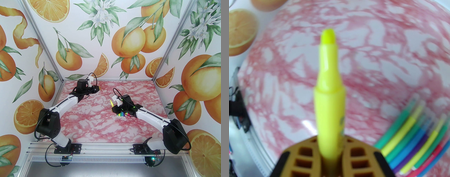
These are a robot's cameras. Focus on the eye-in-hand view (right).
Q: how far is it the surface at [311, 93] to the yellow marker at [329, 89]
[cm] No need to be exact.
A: 20 cm
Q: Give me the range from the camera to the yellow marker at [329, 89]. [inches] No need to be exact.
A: 2 in
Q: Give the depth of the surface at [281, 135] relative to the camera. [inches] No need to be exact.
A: 10 in
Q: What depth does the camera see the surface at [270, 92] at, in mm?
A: 292 mm
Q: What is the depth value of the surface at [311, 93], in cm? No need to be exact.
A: 24 cm
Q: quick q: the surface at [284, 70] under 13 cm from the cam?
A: nope
